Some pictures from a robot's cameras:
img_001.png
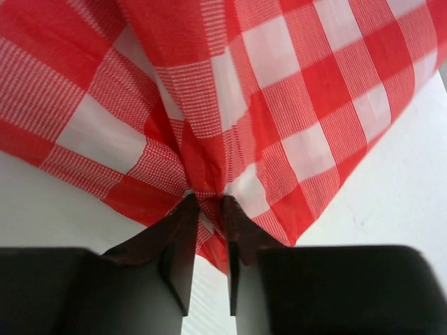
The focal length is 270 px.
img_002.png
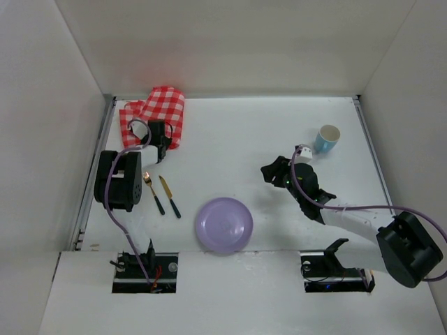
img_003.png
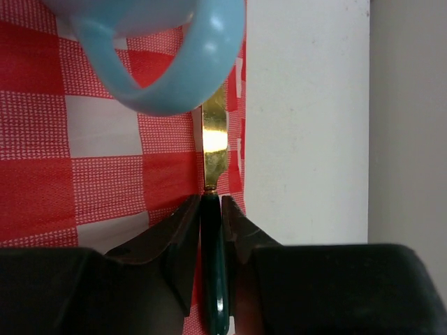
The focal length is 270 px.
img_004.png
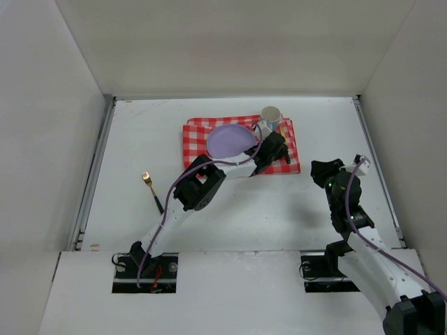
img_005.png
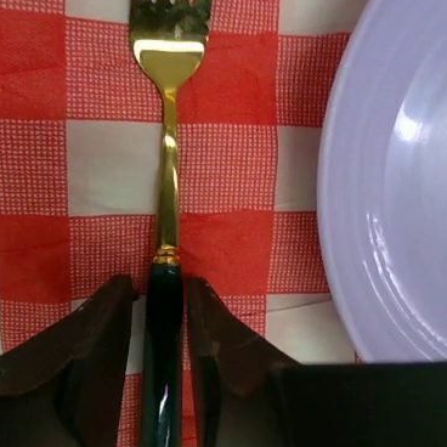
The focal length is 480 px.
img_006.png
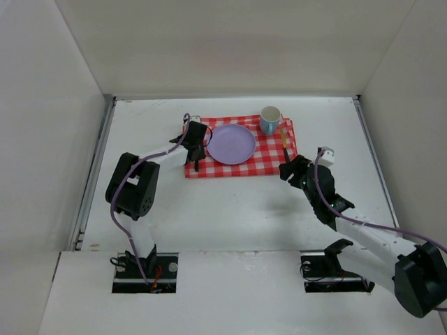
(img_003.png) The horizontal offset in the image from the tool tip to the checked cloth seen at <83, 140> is 6 cm to the left.
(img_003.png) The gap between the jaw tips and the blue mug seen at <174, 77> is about 10 cm.
